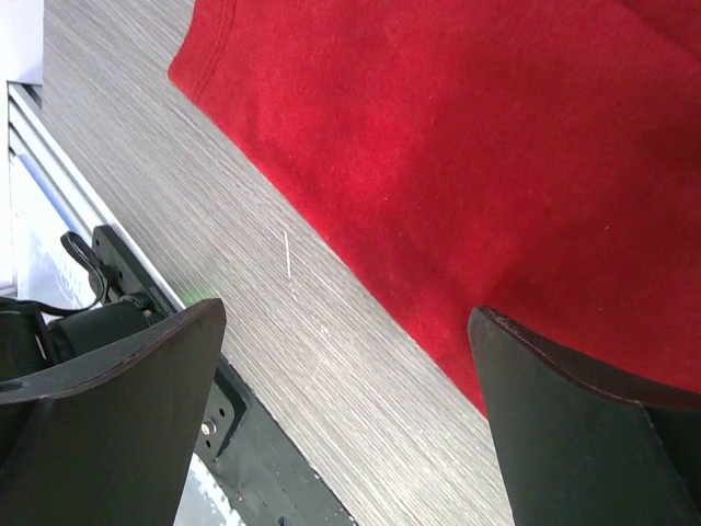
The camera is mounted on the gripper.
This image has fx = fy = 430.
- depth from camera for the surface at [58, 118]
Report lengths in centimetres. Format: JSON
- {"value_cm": 36.7}
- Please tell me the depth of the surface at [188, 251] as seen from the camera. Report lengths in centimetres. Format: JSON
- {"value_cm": 28.1}
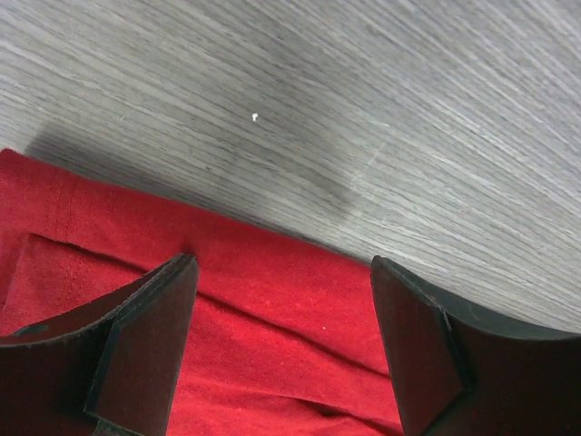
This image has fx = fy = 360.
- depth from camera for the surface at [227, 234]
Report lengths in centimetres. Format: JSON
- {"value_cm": 15.4}
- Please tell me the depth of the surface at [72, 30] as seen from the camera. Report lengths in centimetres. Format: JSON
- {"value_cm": 11.9}
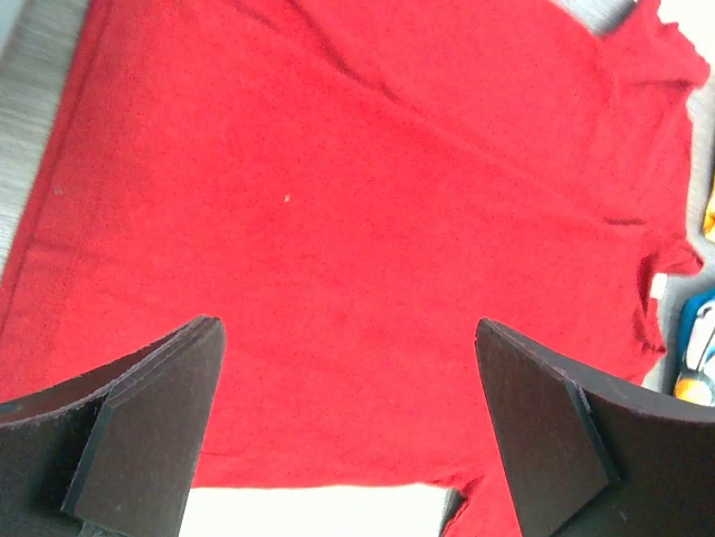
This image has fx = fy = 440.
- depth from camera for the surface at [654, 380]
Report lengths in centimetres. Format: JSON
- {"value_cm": 54.4}
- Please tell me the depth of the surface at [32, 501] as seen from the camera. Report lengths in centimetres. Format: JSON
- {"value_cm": 6.3}
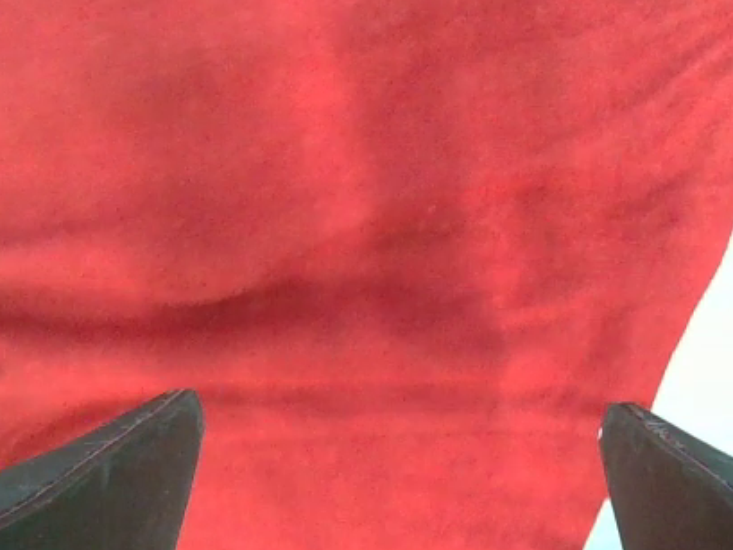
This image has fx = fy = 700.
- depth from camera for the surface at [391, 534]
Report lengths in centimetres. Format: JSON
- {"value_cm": 21.9}
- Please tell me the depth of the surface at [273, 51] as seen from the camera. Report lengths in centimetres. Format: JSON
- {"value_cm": 20.1}
